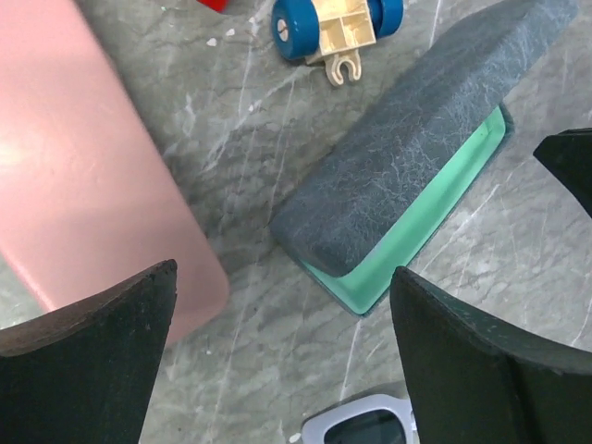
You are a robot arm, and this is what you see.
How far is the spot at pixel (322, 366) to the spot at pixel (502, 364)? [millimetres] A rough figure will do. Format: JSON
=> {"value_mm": 187}
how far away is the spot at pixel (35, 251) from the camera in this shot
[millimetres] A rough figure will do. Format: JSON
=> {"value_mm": 150}
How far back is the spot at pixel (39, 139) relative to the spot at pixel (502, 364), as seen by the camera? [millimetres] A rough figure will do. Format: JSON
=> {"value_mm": 78}
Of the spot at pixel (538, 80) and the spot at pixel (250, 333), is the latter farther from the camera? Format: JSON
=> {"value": false}
